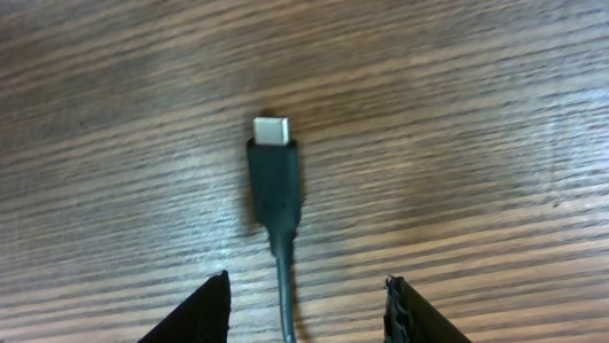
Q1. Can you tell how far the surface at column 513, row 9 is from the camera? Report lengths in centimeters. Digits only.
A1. 7.3

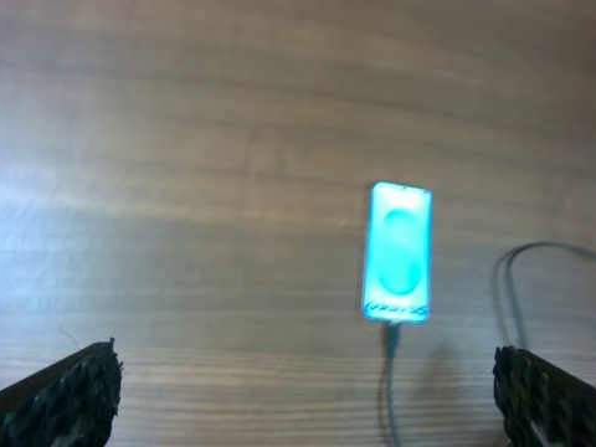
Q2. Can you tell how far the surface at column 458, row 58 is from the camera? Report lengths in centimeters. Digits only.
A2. 50.6

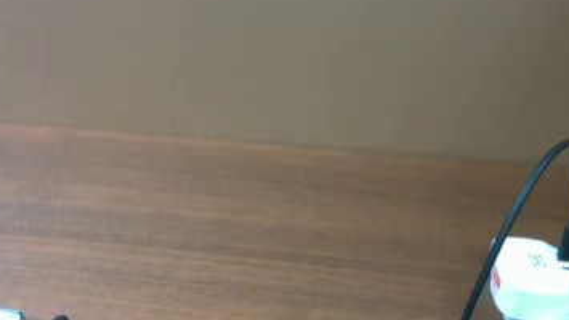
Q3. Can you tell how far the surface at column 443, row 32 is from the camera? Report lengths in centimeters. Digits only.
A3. 56.9

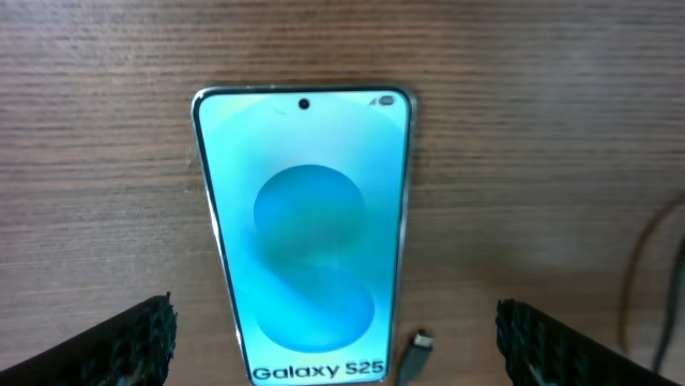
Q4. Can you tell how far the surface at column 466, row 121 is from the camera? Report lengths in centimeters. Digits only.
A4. 12.6

